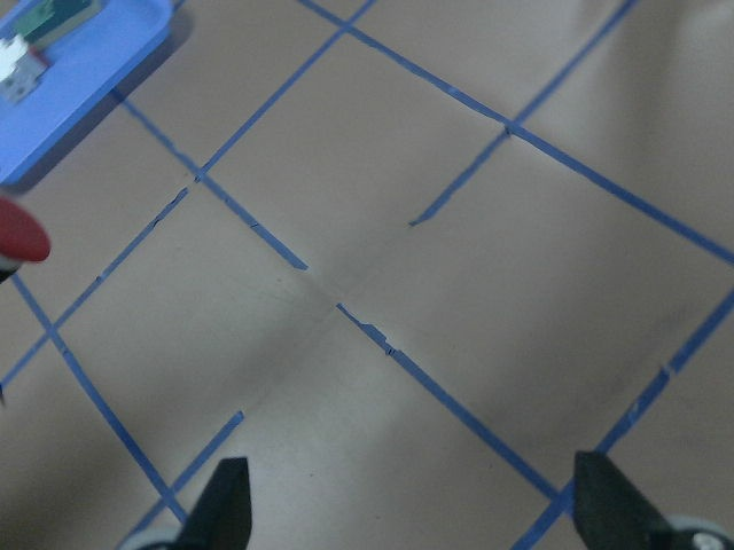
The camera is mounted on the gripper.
The distance from the camera to the spot at pixel (237, 180) comes out to 0.59 meters.
The red cap at (22, 234) appears at a camera distance of 0.24 meters.
In this image, the depth of the spot at pixel (223, 504) is roughly 0.12 meters.
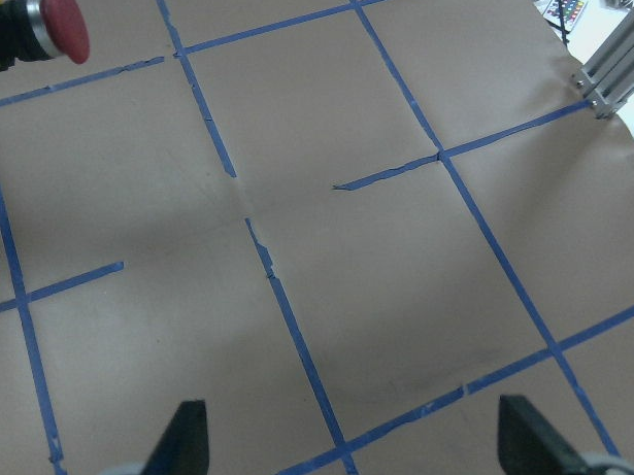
The distance from the camera to the button at (57, 27) comes out to 0.23 meters.
The spot at pixel (359, 350) appears at a camera distance of 0.48 meters.
In this image, the depth of the spot at pixel (425, 261) is roughly 0.52 meters.
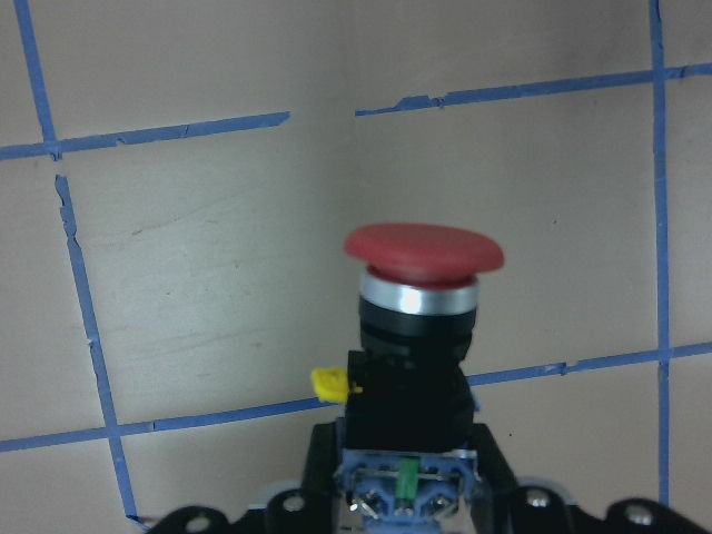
The distance from the camera to the spot at pixel (90, 344) comes out to 0.43 meters.
The spot at pixel (398, 139) appears at a camera distance of 0.42 meters.
In this image, the depth of the button at (419, 253) is roughly 0.13 meters.
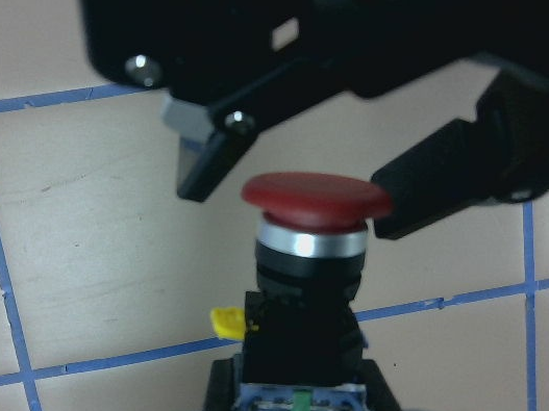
The distance from the camera to the spot at pixel (259, 361) comes out to 0.14 meters.
The button at (309, 256) appears at a camera distance of 0.13 meters.
In this image, the depth of the spot at pixel (249, 183) is roughly 0.13 meters.
